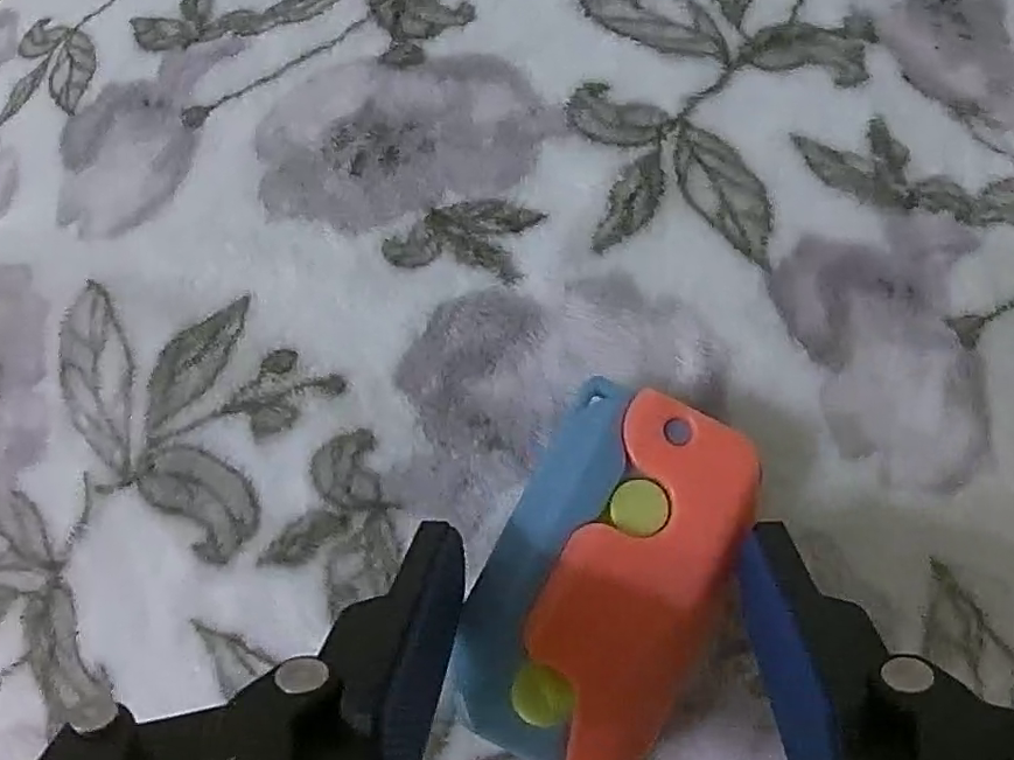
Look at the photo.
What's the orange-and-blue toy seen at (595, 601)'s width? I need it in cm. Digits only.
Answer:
4.0
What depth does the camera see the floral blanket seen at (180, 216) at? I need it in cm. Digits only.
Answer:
16.0
